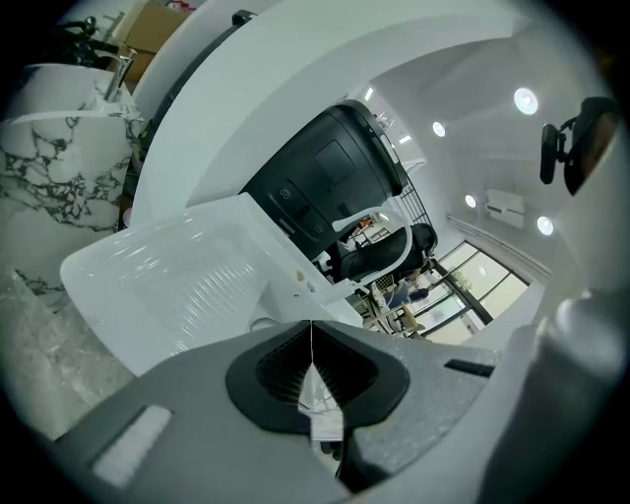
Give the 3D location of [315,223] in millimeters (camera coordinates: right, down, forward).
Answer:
(7, -122, 735)

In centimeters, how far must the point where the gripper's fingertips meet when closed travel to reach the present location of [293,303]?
39.6

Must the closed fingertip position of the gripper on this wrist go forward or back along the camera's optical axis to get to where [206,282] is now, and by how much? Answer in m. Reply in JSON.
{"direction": "forward", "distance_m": 0.145}

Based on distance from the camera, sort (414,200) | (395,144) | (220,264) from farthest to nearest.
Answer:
(414,200) > (395,144) > (220,264)

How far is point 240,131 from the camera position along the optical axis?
0.735ft

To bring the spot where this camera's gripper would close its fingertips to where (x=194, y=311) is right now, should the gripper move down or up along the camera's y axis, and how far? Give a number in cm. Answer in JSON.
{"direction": "down", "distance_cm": 5.5}

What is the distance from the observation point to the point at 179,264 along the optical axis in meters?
0.205

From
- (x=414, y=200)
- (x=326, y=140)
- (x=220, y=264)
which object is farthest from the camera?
(x=414, y=200)

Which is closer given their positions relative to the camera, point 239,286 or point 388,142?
point 239,286

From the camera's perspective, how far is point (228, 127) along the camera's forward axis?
208mm

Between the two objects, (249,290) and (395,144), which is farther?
(395,144)

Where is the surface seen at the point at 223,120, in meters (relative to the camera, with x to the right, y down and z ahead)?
(-0.168, -0.240, 0.202)

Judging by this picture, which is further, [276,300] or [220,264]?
[276,300]

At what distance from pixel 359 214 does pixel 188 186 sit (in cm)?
41.6

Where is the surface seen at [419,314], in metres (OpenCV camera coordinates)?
(4.202, 2.633, 4.929)

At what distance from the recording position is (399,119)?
3.920 metres

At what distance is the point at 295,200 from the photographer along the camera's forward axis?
0.666 metres

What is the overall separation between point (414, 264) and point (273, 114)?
1.278 m

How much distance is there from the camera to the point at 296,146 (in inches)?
21.79

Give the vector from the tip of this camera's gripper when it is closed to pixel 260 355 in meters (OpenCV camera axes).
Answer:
(-0.034, -0.001, -0.049)

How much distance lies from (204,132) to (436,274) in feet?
25.299

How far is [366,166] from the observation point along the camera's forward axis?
0.600 meters

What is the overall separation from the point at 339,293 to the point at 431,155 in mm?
6695

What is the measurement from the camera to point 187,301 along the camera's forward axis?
199 mm

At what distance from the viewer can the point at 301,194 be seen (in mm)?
653

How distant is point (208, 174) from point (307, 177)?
17.06 inches

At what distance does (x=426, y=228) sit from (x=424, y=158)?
19.660 feet
